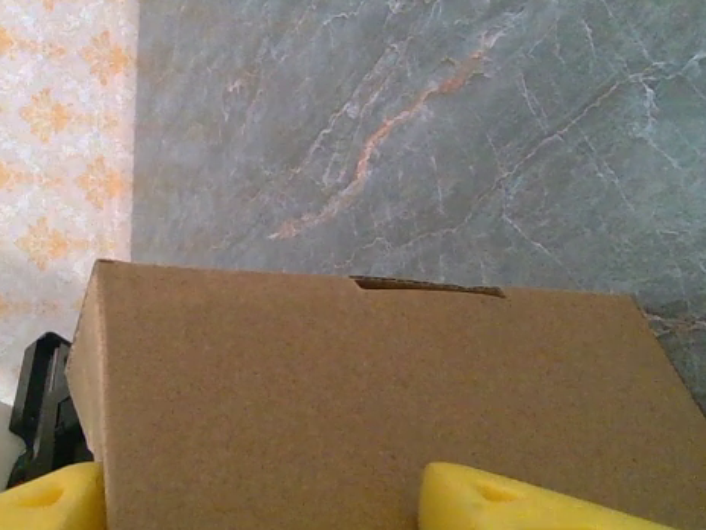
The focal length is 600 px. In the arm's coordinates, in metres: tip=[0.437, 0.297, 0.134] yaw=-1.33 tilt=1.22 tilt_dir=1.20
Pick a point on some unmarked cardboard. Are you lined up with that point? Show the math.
Unmarked cardboard: at (267, 415)
Where the gripper would land if lowered vertically: (704, 440)
Error right in the image ≈ 0.003 m
Error up in the image ≈ 0.012 m
Image right, in the arm's axes = (cos(yaw), sin(yaw)) = (cos(-1.33), sin(-1.33)) = (0.238, -0.971)
Image up, in the arm's axes = (-sin(yaw), cos(yaw)) = (0.971, 0.238)
Move = error right × image right + error up × image up = 0.003 × (0.238, -0.971) + 0.012 × (0.971, 0.238) = (0.012, 0.000) m
Goal = tip + move = (0.437, 0.297) + (0.012, 0.000) = (0.449, 0.297) m
Length of the move = √(0.012² + 0.000²) = 0.012 m
Lined up (within 0.02 m)? 0.012 < 0.02, so yes
